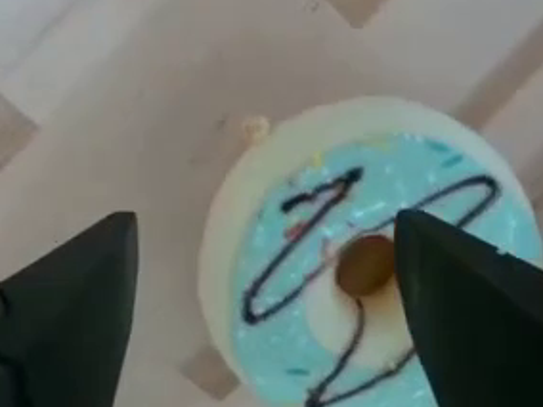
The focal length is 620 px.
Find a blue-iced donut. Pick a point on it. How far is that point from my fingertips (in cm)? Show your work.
Where the fingertips would meet: pixel (272, 243), depth: about 11.0 cm
Blue-iced donut: pixel (369, 157), depth: about 13.5 cm
Ahead = object depth - fingertip depth = 13.5 - 11.0 = 2.5 cm
Right of the fingertips: about 2.4 cm
Down from the fingertips: about -1.4 cm
Total distance = sqrt(ahead^2 + right^2 + down^2) = sqrt(2.5^2 + 2.4^2 + (-1.4)^2) = 3.7 cm
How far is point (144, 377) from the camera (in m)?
0.173
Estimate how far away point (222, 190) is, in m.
0.163
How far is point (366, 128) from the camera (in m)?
0.139
